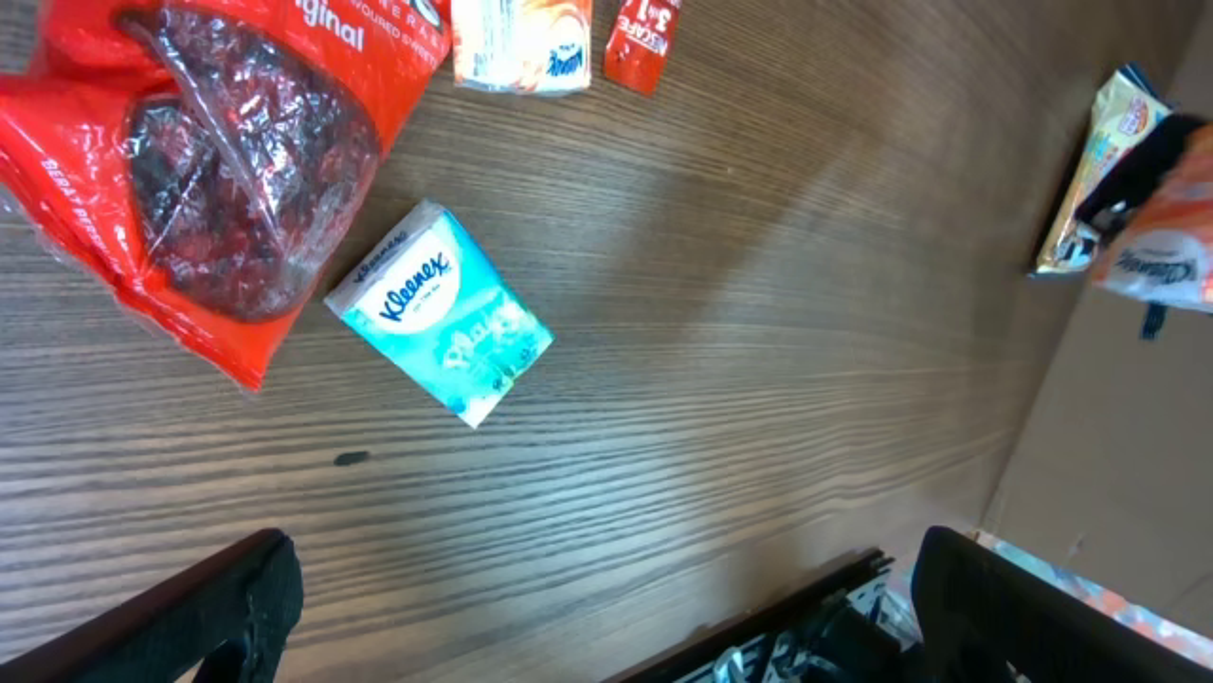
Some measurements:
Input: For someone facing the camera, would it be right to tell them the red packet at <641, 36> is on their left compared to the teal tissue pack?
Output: Yes.
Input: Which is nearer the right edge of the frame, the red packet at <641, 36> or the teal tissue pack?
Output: The red packet.
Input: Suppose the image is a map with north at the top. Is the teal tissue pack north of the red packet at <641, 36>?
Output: No.
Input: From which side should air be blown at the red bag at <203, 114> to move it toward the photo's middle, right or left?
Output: Left.
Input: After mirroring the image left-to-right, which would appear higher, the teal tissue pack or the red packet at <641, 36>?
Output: The red packet.
